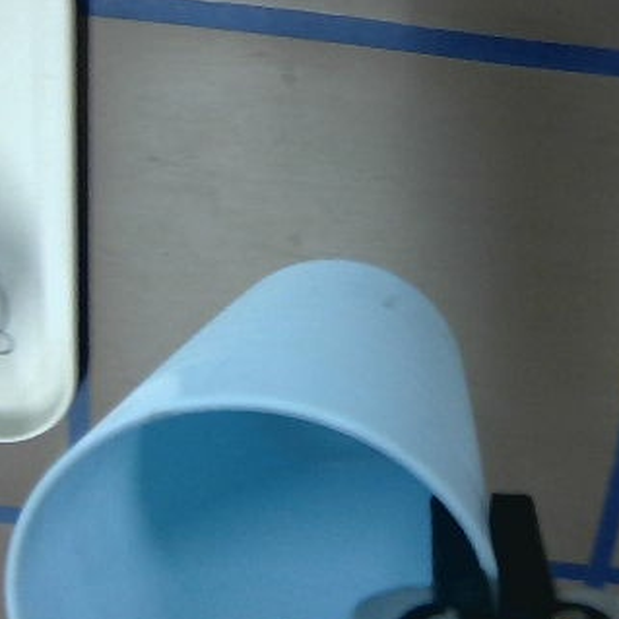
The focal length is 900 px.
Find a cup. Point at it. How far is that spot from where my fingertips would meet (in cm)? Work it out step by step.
Where the fingertips would meet: pixel (491, 539), depth ~ 16.0 cm
Cup: pixel (255, 489), depth ~ 19.7 cm
Forward = object depth - fingertip depth = 19.7 - 16.0 = 3.7 cm
Right of the fingertips ~ -4.9 cm
Down from the fingertips ~ 0.2 cm
Distance = sqrt(forward**2 + right**2 + down**2) = sqrt(3.7**2 + (-4.9)**2 + 0.2**2) = 6.1 cm
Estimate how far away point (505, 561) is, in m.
0.132
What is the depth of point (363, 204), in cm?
35.4
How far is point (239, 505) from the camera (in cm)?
19.2
